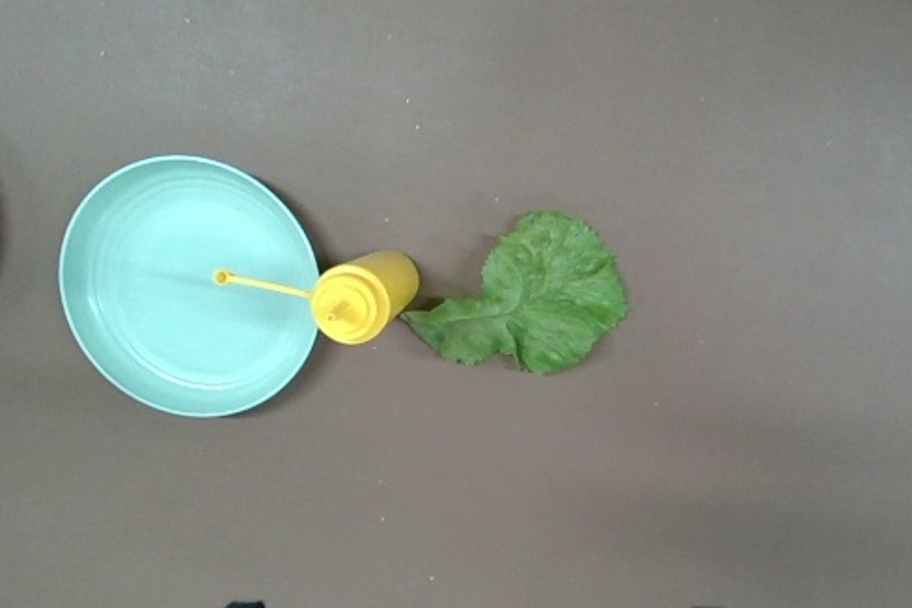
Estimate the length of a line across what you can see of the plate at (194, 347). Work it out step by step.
Physical size ≈ 19.8 cm
Edges: (189, 157), (189, 414)
Size in pixels = 414 − 157 = 257 px
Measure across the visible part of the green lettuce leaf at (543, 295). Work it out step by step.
Physical size ≈ 14.3 cm
Edges: (461, 362), (604, 246)
Size in pixels = √((604 − 461)² + (362 − 246)²) = 184 px
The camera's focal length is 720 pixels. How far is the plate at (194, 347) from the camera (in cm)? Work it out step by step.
Distance from the camera = focal length × physical size / size in pixels = 720 × 19.8 / 257 = 55.5 cm
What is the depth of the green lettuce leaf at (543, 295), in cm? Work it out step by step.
Distance from the camera = focal length × physical size / size in pixels = 720 × 14.3 / 184 = 56.0 cm
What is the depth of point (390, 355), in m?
0.579
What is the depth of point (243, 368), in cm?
57.4
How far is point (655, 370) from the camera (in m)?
0.579
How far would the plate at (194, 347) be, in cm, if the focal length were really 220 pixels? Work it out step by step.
Distance from the camera = focal length × physical size / size in pixels = 220 × 19.8 / 257 = 16.9 cm
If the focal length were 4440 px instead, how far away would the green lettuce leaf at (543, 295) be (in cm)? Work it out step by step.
Distance from the camera = focal length × physical size / size in pixels = 4440 × 14.3 / 184 = 345.1 cm
